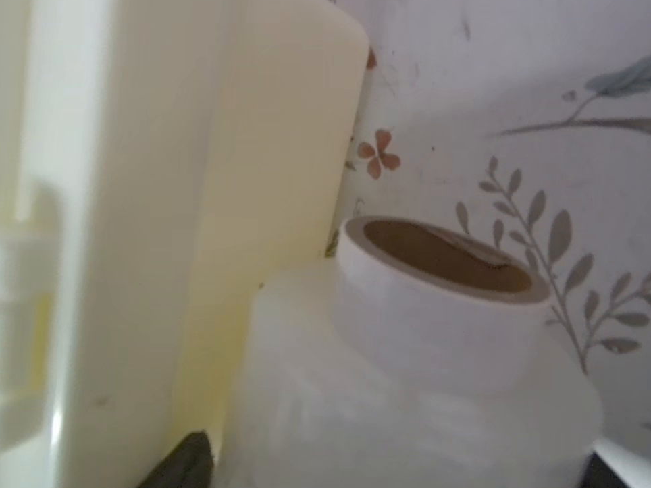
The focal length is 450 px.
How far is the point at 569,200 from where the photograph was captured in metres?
0.10

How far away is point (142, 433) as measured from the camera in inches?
3.32

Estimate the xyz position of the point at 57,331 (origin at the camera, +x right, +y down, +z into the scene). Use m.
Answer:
(-0.037, 0.011, 0.070)

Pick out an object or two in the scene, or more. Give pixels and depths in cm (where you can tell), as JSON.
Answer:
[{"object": "dispenser", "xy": [132, 123], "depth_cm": 6.6}, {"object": "roll", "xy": [440, 341]}]

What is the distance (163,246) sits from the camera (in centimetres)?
7.7

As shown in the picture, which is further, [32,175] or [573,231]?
[573,231]

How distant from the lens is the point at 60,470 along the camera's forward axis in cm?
7.4

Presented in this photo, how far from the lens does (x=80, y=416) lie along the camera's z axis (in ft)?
0.24

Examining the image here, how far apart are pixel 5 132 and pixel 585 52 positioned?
4.24 inches

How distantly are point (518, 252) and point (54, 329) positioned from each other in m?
0.09

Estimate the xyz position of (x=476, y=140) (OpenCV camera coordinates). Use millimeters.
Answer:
(38, -24, 108)

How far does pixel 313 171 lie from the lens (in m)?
0.11

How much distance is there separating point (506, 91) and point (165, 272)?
0.08 m

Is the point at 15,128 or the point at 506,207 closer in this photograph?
the point at 15,128

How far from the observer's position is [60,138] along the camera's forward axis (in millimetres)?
65

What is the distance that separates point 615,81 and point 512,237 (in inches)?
1.57

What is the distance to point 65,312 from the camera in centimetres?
6.9
